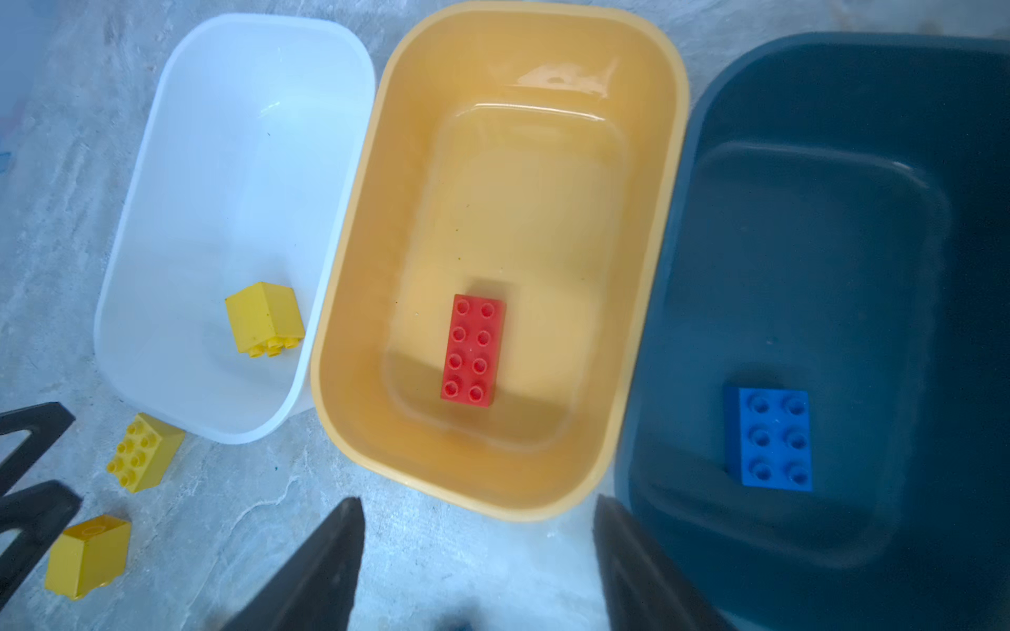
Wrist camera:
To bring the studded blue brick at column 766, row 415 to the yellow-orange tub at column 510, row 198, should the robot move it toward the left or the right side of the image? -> left
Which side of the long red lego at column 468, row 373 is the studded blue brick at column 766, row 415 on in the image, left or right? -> right
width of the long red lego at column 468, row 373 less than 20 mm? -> no
